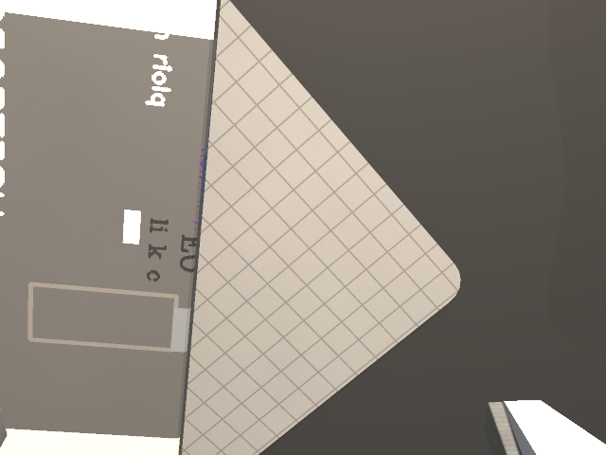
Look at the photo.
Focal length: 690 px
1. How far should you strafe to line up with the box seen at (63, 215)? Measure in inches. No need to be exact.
left by 2 inches
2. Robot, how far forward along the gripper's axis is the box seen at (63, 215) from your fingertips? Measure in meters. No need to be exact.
around 0.07 meters
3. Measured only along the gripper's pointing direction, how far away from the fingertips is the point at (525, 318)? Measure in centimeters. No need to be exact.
around 10 centimeters
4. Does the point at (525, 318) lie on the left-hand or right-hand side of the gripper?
right
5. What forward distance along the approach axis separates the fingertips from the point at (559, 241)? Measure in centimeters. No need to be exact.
around 10 centimeters
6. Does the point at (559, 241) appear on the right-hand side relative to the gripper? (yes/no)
yes
